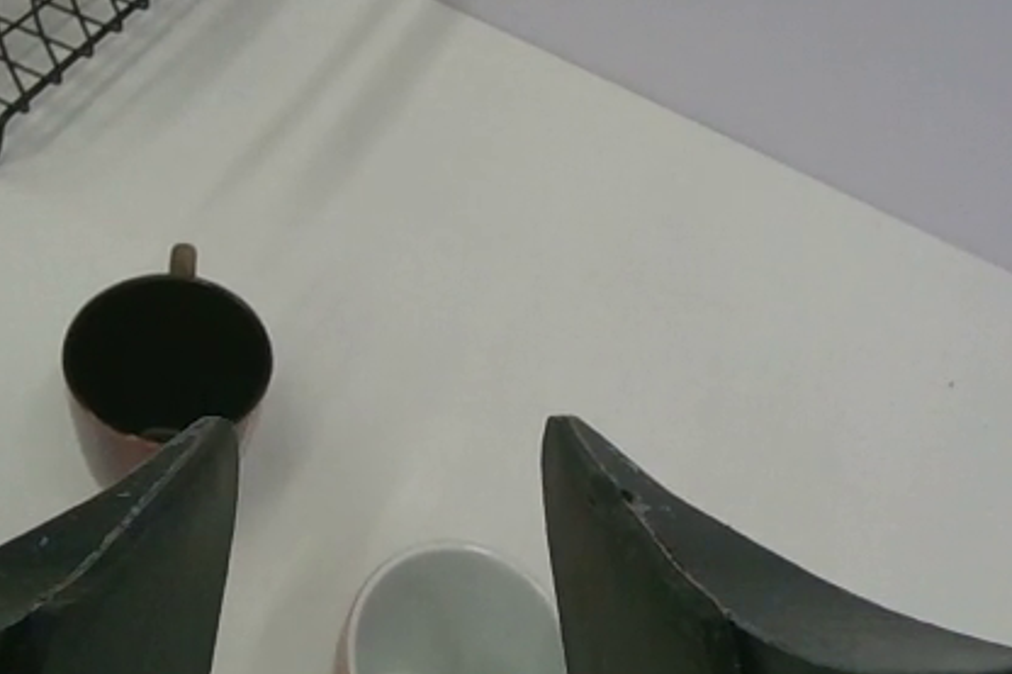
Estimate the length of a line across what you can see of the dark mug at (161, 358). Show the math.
Real span ≈ 6.7 cm
Edge pixels: (68, 389), (265, 326)
Apparent span = √((265 - 68)² + (389 - 326)²) = 207 px
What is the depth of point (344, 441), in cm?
40.4
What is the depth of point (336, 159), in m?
0.51
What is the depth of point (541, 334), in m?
0.47
